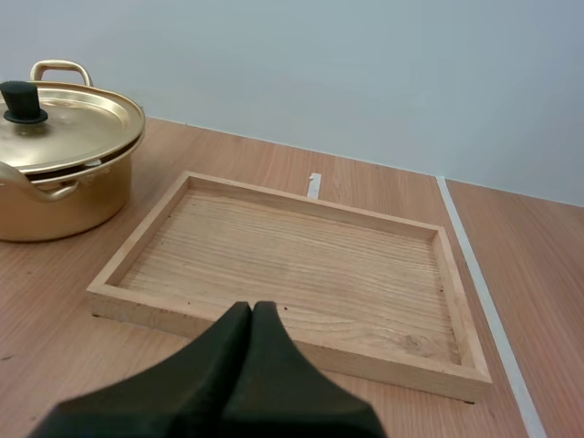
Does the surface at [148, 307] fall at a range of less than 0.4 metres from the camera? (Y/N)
Y
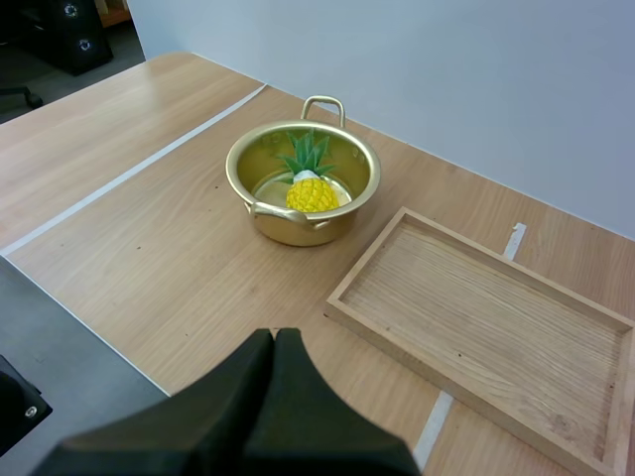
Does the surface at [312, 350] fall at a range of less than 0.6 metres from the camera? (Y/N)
Y
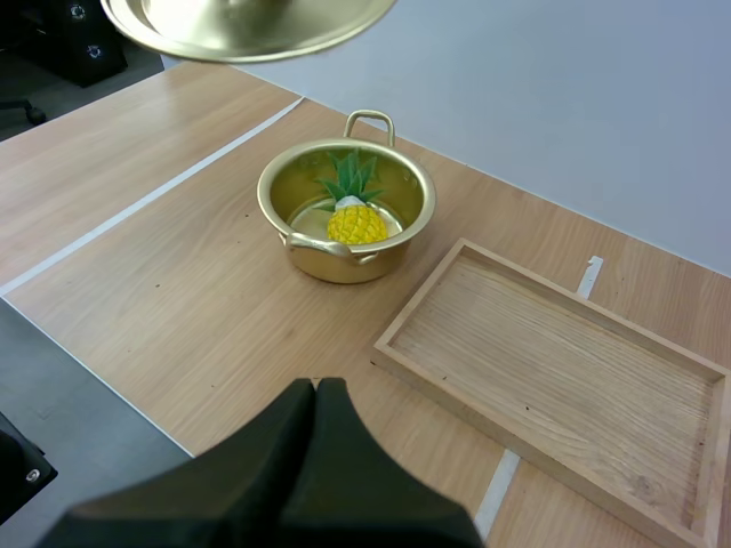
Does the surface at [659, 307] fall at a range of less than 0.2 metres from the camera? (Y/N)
N
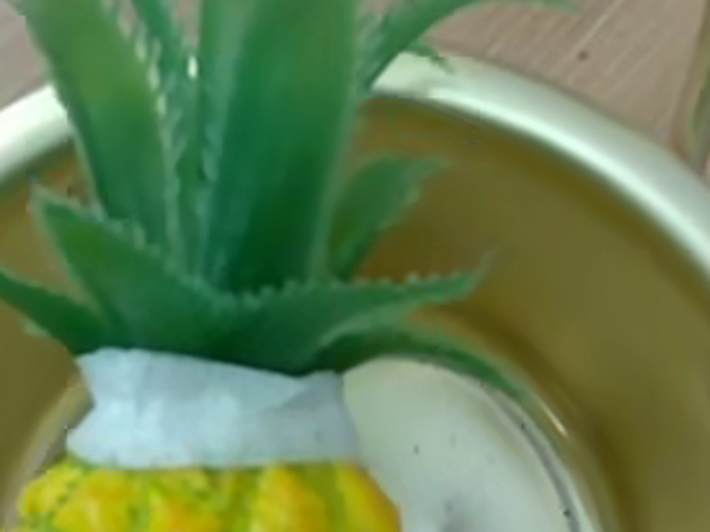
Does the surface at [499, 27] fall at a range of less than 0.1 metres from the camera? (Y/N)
N
